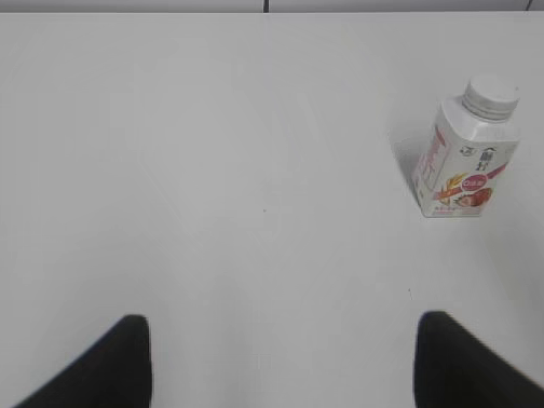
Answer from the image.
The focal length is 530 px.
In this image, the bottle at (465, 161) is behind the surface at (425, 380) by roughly 28 cm.
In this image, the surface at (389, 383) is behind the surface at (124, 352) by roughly 23 cm.
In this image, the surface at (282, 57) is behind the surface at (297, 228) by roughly 16 cm.
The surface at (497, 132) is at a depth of 36 cm.
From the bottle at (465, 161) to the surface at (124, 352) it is 33 cm.
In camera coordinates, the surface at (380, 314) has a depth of 36 cm.
